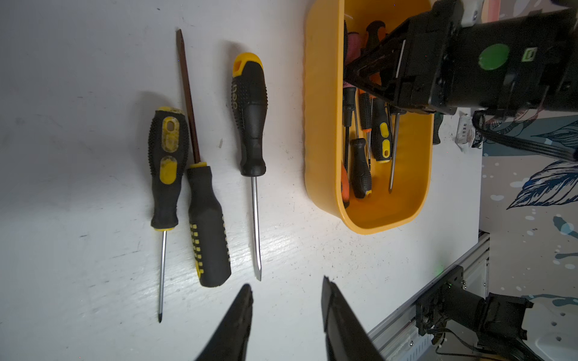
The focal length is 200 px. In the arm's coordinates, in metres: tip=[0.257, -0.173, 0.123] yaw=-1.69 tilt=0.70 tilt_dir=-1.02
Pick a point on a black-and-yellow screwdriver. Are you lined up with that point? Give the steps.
Black-and-yellow screwdriver: pixel (169, 133)
Going straight down, the gripper lands at: (229, 236)
Offset right in the picture ≈ -0.041 m
Offset up in the picture ≈ 0.076 m
Picture right, in the arm's axes = (cos(yaw), sin(yaw)) = (cos(-1.69), sin(-1.69)) = (-0.119, -0.993)
Picture up, in the arm's axes = (-sin(yaw), cos(yaw)) = (0.993, -0.119)
Move = offset right × picture right + offset up × picture up = -0.041 × (-0.119, -0.993) + 0.076 × (0.993, -0.119) = (0.080, 0.032) m
New position = tip + move = (0.257, -0.173) + (0.080, 0.032) = (0.337, -0.141) m
Distance to move = √(0.080² + 0.032²) = 0.086 m
Lined up (within 0.02 m)? 0.086 ≥ 0.02, so no
